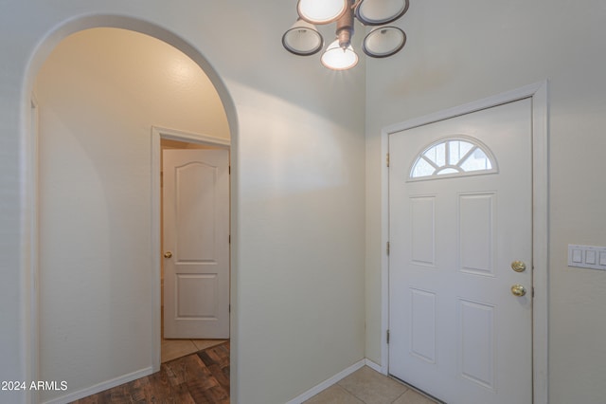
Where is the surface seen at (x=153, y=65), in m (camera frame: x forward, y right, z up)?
(2.14, -1.30, 1.19)

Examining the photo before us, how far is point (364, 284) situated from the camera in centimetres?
223

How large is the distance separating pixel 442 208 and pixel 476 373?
1.09m

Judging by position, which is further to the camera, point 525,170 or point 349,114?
point 349,114

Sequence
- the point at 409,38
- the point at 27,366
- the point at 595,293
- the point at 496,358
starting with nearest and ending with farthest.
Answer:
1. the point at 27,366
2. the point at 595,293
3. the point at 496,358
4. the point at 409,38

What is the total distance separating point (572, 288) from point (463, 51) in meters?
1.55

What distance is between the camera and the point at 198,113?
239 centimetres

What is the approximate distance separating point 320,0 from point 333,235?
149 centimetres

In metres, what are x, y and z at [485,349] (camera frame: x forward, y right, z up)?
(1.57, 1.17, -0.94)

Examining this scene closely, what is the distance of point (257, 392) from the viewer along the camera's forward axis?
5.07 feet

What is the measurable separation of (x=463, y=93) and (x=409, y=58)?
552mm

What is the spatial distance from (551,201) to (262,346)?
1.89 m

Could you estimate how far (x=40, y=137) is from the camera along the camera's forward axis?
5.56ft

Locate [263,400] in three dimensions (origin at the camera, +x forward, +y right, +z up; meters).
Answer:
(1.57, -0.25, -1.27)

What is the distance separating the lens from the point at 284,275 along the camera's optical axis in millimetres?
1694

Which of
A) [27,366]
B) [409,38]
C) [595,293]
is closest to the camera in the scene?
[27,366]

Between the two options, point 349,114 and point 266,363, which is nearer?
point 266,363

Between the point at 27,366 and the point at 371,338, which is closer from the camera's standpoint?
the point at 27,366

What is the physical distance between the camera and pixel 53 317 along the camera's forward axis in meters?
1.74

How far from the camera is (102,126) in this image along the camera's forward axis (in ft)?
6.33

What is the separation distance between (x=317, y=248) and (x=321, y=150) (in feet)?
2.51

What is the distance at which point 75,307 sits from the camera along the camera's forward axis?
5.96 feet

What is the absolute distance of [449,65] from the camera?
5.66 feet
